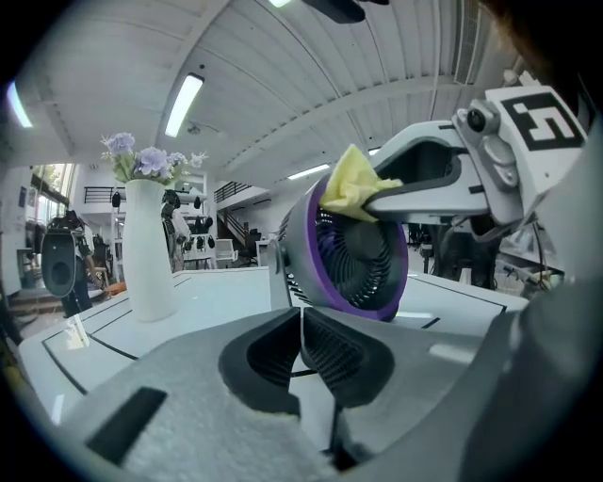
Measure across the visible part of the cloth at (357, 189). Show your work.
Actual size ≈ 4.8 cm
Edges: (340, 214), (373, 168)
Size in the image = √((373 - 340)² + (214 - 168)²) = 57 px
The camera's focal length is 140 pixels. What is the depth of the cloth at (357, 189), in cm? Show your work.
Depth = focal length · actual size / size in the image = 140 · 4.8 / 57 = 11.8 cm
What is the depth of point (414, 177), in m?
0.12
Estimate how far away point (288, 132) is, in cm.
221.9
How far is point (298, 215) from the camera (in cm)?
11.1
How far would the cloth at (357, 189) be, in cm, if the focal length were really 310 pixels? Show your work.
Depth = focal length · actual size / size in the image = 310 · 4.8 / 57 = 26.1 cm
